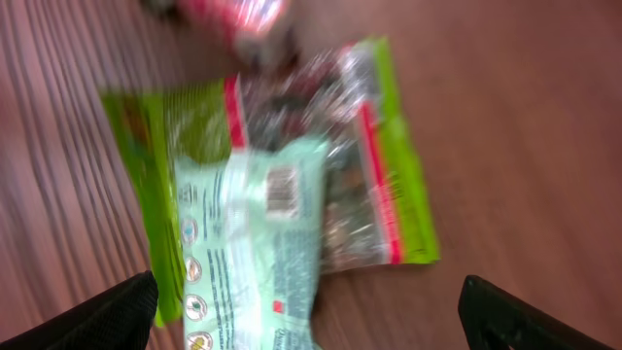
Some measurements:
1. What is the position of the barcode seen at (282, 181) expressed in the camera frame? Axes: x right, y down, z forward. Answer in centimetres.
(-1.2, 0.3, 15.2)
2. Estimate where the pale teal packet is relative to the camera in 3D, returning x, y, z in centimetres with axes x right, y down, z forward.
(-2.7, 1.1, 15.1)
